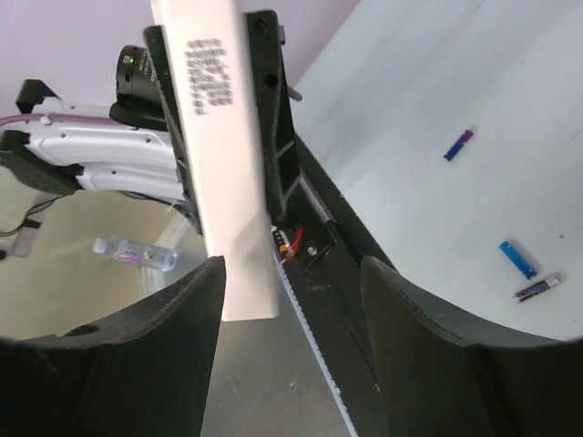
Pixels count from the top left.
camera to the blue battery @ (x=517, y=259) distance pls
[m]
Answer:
0.358
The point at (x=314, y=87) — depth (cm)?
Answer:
68.7
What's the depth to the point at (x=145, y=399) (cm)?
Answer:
7.1
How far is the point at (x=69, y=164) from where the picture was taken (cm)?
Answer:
40.8
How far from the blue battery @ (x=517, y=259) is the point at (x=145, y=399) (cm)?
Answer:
38.5
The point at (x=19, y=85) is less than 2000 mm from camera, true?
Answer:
Yes.
